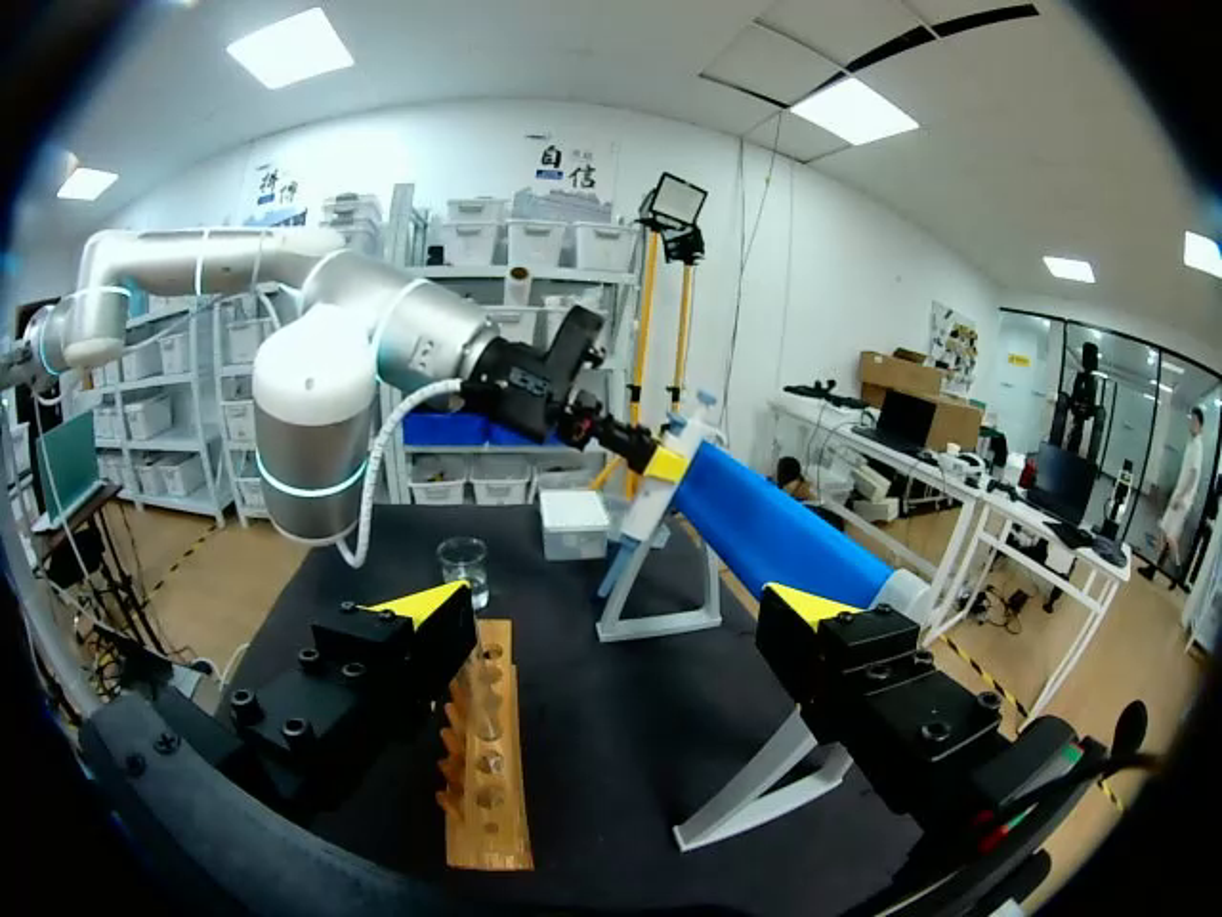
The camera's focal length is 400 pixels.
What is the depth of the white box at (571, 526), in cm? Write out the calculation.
True span ≈ 10.2 cm
Opposite edges: (543, 526), (608, 526)
Span in the image = 608 − 543 = 65 px
Distance = focal length × true span / span in the image = 400 × 10.2 / 65 = 62.8 cm
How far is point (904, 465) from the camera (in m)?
1.435
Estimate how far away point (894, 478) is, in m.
2.632
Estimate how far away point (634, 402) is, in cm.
186.9
